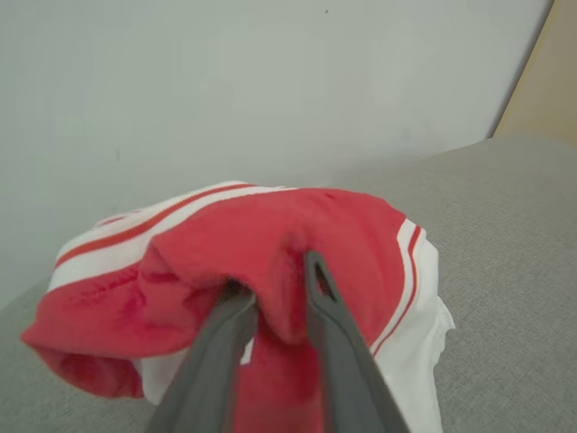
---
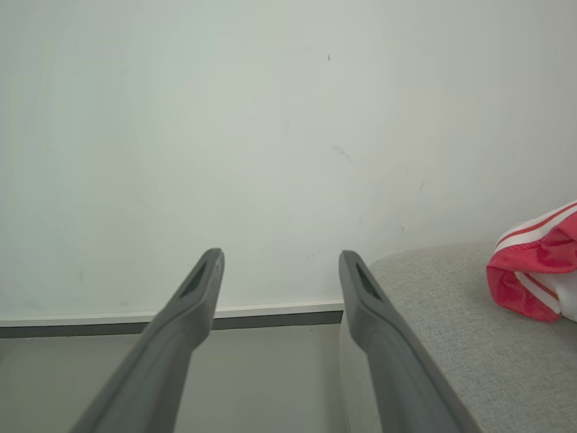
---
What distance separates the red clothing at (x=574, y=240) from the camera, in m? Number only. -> 0.199
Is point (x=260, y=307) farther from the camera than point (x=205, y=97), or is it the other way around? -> point (x=260, y=307)
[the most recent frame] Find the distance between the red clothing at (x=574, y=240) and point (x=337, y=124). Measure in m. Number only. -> 0.413
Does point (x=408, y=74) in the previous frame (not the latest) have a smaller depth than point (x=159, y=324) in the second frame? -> No
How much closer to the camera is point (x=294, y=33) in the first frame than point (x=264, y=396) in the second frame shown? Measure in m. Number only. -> 0.113
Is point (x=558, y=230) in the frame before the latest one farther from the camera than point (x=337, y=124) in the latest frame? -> No
